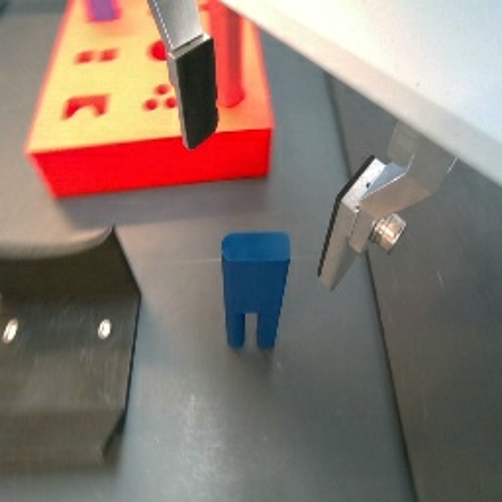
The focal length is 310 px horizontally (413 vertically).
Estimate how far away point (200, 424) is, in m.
0.23
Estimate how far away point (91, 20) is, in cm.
37.1
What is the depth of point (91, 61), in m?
0.34
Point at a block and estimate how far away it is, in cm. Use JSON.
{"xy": [255, 265], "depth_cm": 17.3}
